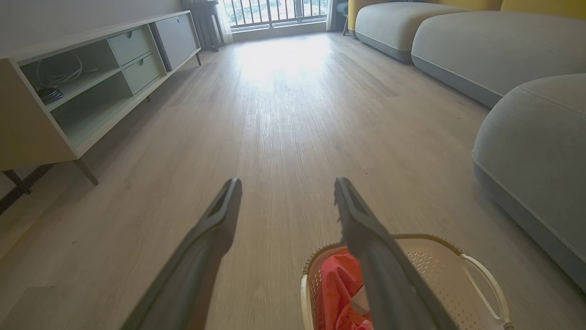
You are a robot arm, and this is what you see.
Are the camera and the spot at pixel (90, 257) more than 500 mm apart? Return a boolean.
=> True
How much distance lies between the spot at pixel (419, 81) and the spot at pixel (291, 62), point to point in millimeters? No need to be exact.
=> 1149
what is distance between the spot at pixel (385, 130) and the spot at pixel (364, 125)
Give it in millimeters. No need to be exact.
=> 106
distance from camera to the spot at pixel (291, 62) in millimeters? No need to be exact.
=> 2133
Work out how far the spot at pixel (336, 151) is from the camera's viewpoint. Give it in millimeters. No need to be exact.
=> 967
